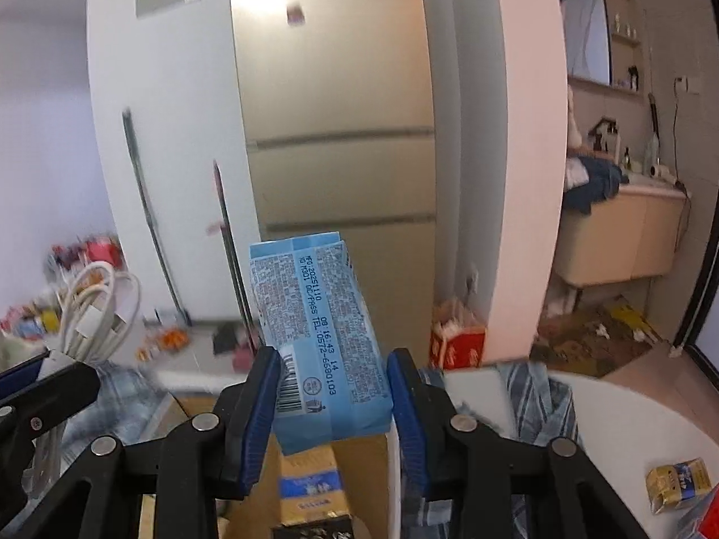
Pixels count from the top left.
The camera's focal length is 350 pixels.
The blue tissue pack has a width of 3.4 centimetres.
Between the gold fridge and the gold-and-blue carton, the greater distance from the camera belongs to the gold fridge.
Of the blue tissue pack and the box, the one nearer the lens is the blue tissue pack.
